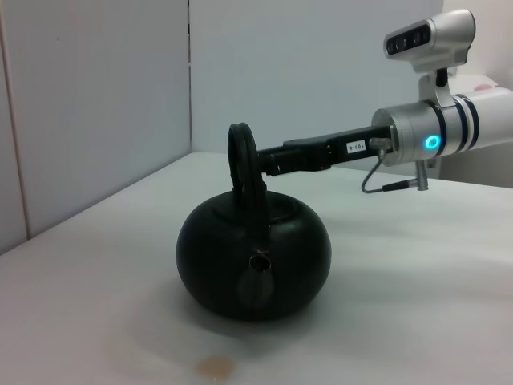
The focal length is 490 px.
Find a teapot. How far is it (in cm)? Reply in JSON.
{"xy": [254, 265], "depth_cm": 37.0}
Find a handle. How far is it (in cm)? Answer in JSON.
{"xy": [243, 160], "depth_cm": 36.8}
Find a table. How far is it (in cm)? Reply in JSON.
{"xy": [417, 304], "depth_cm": 43.9}
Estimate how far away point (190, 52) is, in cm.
84.9
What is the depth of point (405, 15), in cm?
73.0
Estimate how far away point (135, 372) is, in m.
0.35
